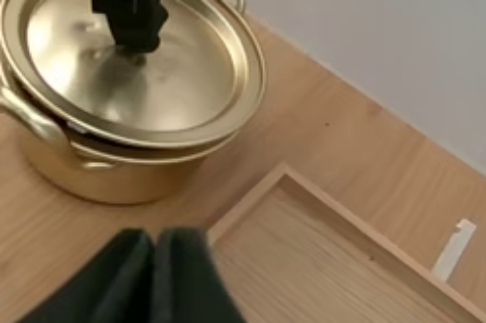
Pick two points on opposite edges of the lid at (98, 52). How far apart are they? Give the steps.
True size: about 16.8 cm
Edges: (1, 38), (263, 76)
Size in the image = sqrt((263 - 1)^2 + (76 - 38)^2) = 265 px
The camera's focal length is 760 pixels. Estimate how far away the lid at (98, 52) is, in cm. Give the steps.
Distance from the camera = focal length * true size / size in the image = 760 * 16.8 / 265 = 48.2 cm
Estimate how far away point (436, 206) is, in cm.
57.4
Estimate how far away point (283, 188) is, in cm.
52.6
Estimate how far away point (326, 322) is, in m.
0.459
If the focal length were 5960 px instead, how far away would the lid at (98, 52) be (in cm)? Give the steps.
Distance from the camera = focal length * true size / size in the image = 5960 * 16.8 / 265 = 377.8 cm
